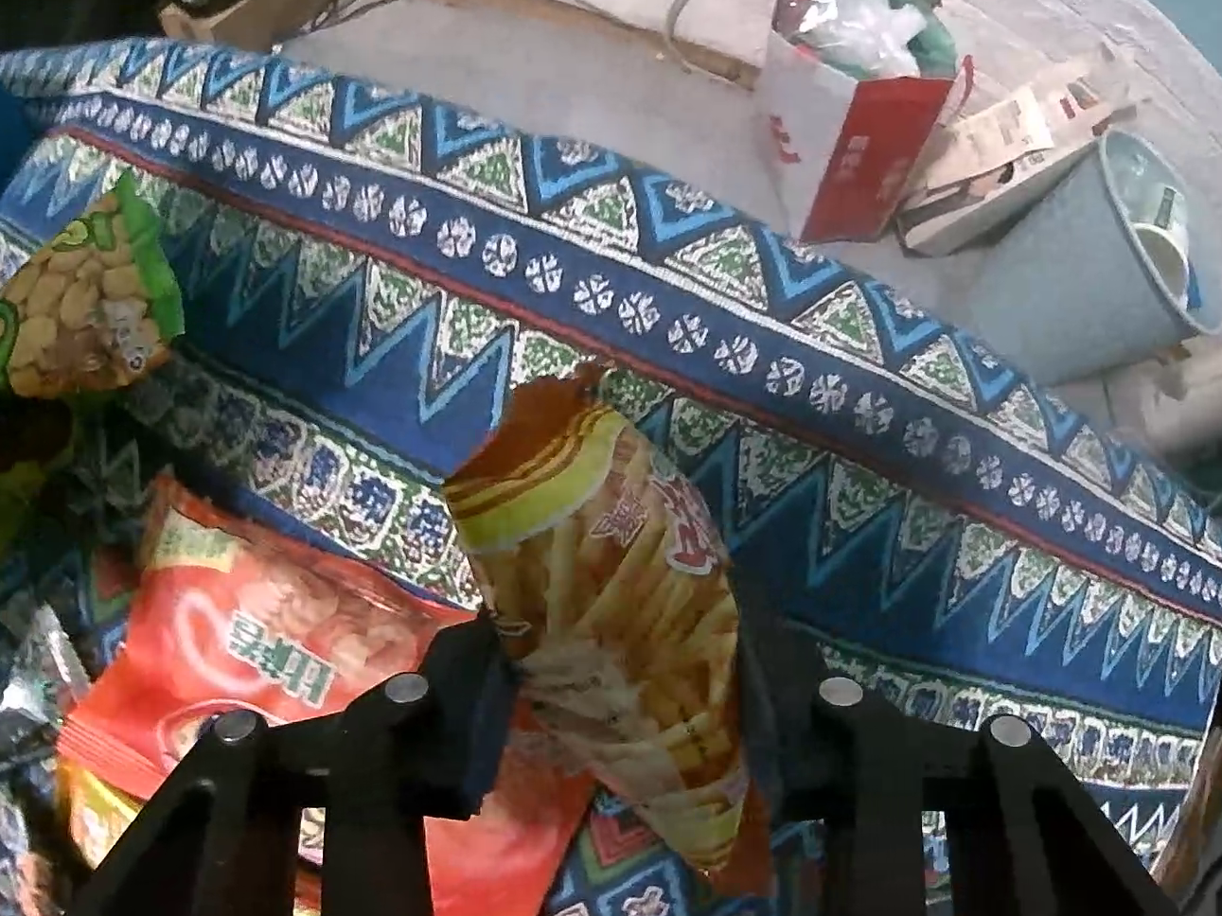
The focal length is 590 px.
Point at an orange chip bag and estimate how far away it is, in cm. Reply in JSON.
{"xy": [599, 559], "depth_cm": 9.0}
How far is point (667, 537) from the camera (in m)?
0.096
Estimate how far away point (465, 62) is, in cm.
61.6
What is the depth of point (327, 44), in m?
0.606
